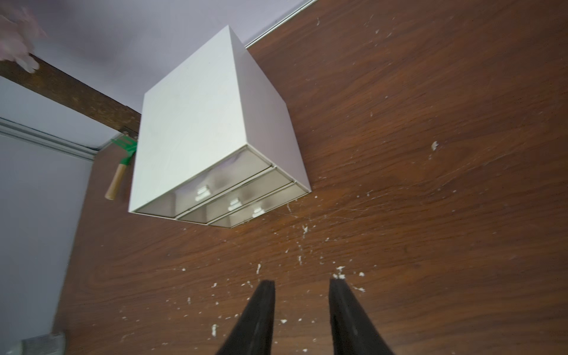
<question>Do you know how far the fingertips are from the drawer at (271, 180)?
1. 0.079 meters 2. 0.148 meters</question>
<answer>2</answer>
